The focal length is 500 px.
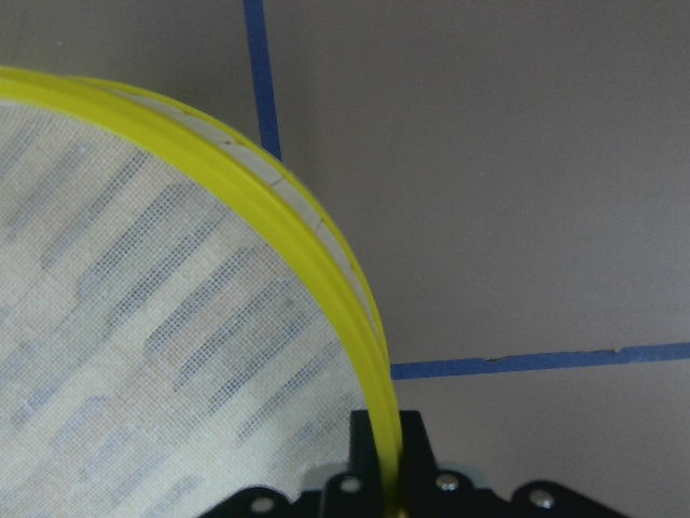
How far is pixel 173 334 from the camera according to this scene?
0.162 metres

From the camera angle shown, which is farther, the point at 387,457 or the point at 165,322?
the point at 165,322

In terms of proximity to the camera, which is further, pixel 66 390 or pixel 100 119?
pixel 66 390

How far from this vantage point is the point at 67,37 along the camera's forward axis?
0.260m

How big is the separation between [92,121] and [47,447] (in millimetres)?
125

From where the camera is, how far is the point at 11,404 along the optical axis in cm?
16.9

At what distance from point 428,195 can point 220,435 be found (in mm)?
163

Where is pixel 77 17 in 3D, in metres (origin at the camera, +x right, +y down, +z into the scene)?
(-0.143, -0.124, 0.258)

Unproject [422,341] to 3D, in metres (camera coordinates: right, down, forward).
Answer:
(0.041, 0.049, 0.287)

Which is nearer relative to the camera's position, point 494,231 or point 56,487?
point 56,487

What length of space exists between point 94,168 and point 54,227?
23mm

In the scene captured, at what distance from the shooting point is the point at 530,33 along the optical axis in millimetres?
254

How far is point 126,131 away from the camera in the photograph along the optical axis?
0.111m

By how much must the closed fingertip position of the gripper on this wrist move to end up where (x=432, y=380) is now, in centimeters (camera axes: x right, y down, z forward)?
(3.7, 1.3, 13.2)

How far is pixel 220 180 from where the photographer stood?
0.112m

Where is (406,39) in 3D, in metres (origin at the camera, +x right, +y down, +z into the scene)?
(0.029, -0.111, 0.256)

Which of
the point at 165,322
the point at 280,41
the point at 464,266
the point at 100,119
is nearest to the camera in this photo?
the point at 100,119

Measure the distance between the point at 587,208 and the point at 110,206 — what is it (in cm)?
23.5

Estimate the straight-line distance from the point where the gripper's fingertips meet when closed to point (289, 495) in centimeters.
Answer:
4.0

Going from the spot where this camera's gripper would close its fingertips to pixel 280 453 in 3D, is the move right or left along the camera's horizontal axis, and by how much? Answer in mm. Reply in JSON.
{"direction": "left", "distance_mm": 34}

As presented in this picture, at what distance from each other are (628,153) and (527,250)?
0.238ft

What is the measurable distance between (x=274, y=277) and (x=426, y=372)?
16.6 cm

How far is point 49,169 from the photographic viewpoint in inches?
5.78

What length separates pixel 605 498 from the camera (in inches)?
12.01

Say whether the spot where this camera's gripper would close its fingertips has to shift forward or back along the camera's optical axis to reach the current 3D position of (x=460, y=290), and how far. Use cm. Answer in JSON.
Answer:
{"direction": "forward", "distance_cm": 12.1}

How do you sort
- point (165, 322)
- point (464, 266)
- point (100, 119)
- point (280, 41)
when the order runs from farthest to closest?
point (464, 266) > point (280, 41) > point (165, 322) > point (100, 119)

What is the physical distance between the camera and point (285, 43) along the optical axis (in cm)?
25.8
